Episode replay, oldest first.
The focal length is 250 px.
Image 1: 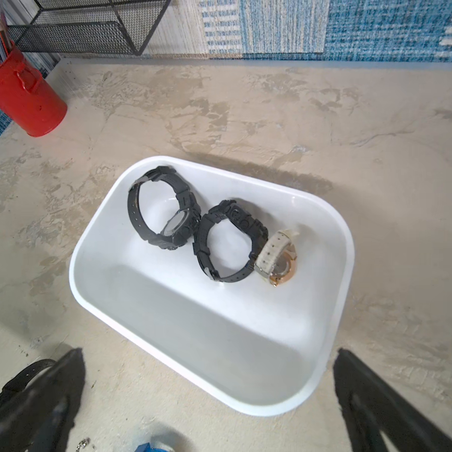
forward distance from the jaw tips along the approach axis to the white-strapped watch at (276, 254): 12.0 centimeters
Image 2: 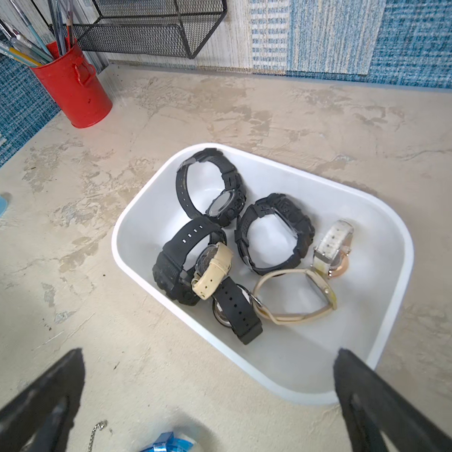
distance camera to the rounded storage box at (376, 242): 22.5 centimeters
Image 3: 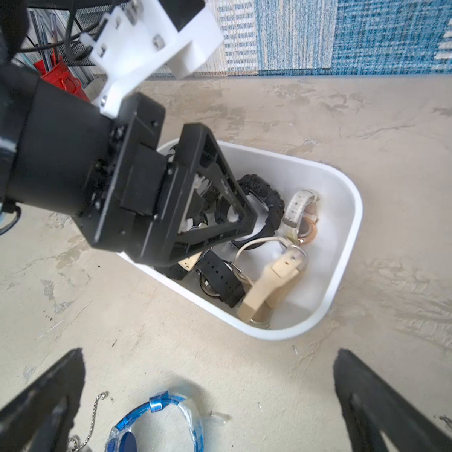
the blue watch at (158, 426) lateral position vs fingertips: 4.8 centimeters left
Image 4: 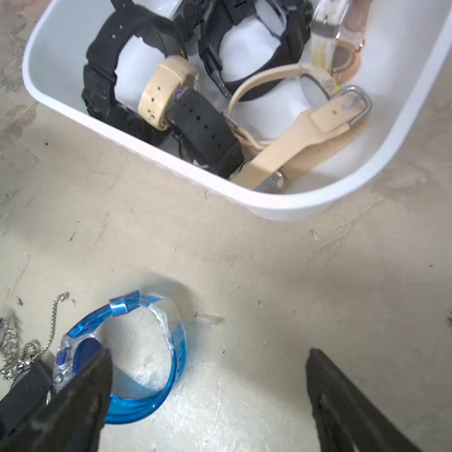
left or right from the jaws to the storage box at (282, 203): right
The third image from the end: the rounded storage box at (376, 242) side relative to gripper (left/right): right
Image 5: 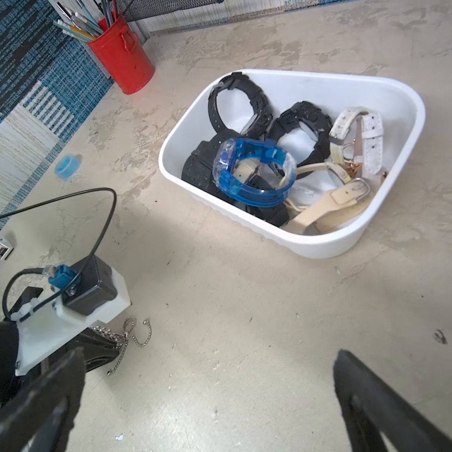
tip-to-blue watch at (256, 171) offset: 4.6 centimeters right / 1.5 centimeters up / 19.9 centimeters forward
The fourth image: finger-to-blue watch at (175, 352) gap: 6.0 centimeters
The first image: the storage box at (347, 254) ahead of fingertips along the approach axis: 10.0 centimeters
